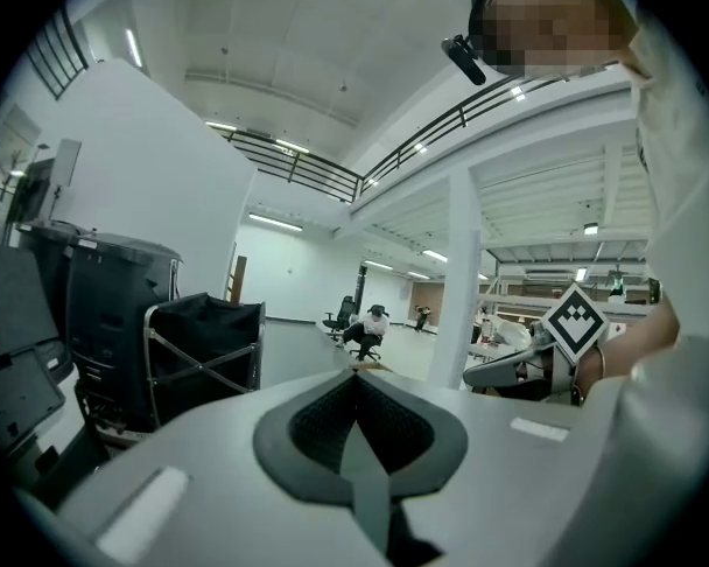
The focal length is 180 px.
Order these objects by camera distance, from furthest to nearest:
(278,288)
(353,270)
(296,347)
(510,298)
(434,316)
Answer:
(434,316)
(353,270)
(278,288)
(296,347)
(510,298)

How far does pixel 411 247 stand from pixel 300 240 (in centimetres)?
282.6

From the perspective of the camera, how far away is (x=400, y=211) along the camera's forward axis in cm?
258.5

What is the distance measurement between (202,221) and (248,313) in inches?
33.69

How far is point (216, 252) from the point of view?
1231 mm

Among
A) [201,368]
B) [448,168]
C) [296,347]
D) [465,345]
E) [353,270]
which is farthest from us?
[353,270]

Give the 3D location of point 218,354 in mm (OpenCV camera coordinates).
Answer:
(-557, 289, 590)

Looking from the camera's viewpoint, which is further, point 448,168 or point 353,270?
point 353,270

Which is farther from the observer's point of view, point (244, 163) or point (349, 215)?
point (349, 215)

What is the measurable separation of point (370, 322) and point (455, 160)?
2.818 meters

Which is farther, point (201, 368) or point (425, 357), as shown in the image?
point (425, 357)

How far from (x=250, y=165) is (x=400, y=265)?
4.972 m

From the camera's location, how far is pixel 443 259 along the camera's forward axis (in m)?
3.936

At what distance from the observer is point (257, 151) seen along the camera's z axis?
9.187 ft

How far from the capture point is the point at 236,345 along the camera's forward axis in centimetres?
63.1

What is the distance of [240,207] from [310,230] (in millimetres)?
3105

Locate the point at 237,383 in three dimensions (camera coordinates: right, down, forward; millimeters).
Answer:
(-510, 433, 624)

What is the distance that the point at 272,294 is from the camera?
3.979 meters

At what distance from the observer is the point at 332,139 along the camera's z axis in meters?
4.683

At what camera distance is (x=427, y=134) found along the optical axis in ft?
7.385

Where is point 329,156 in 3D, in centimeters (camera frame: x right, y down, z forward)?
(-85.7, -431.8, 523.8)

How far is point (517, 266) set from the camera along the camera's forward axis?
55.71 inches

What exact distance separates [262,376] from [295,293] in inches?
111.71
